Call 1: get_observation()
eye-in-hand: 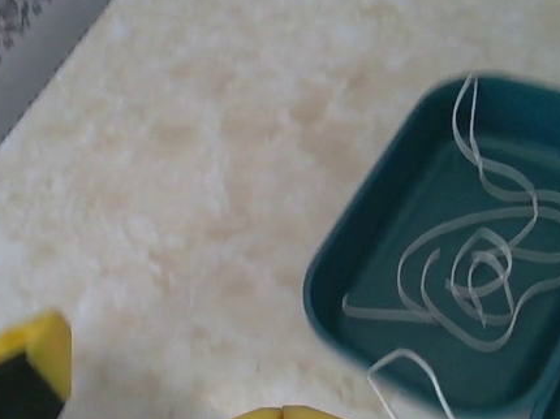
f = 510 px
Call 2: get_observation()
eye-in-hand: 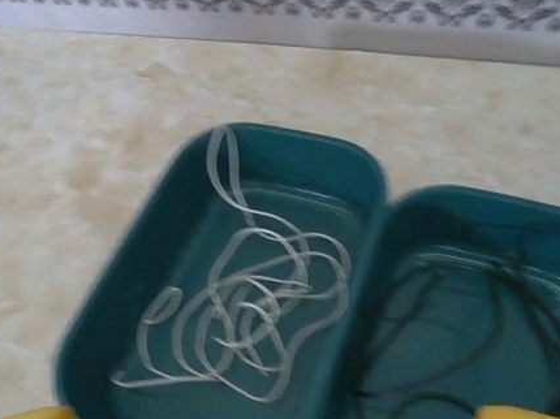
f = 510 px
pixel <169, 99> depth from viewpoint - 52.5cm
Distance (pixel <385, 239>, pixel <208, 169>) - 15.5cm
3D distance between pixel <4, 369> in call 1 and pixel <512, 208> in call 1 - 36.4cm
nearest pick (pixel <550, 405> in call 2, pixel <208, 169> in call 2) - pixel <550, 405> in call 2
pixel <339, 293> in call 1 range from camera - 39.5cm
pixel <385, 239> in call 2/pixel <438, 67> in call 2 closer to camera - pixel <385, 239> in call 2
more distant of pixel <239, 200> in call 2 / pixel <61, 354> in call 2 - pixel <239, 200> in call 2
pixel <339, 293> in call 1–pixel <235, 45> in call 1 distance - 33.2cm
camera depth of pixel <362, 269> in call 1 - 40.7cm
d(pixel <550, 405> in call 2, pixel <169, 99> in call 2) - 42.2cm
